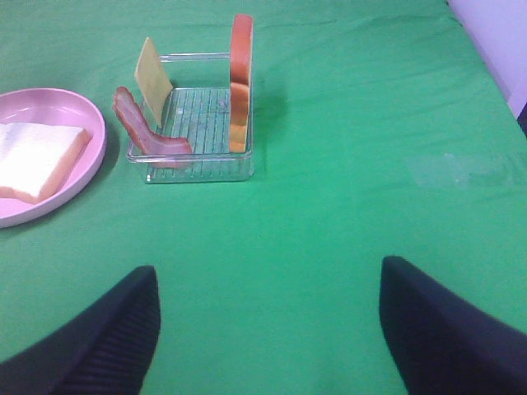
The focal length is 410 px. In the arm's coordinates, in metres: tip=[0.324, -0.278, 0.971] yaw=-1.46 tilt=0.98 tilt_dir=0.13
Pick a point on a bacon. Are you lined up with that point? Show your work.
Bacon: pixel (149, 141)
Going straight down, the gripper lands: below the picture
Gap right in the picture ≈ -0.130 m
Gap up in the picture ≈ 0.271 m
Picture right, in the arm's axes = (cos(yaw), sin(yaw)) = (cos(-1.46), sin(-1.46)) = (0.111, -0.994)
Picture up, in the arm's axes = (-sin(yaw), cos(yaw)) = (0.994, 0.111)
Move = gap right * picture right + gap up * picture up = -0.130 * (0.111, -0.994) + 0.271 * (0.994, 0.111) = (0.255, 0.159) m
New position = tip + move = (0.324, -0.278) + (0.255, 0.159) = (0.579, -0.119) m
Distance to move = sqrt(0.255^2 + 0.159^2) = 0.301 m
Lined up (within 0.02 m)? 0.301 >= 0.02, so no
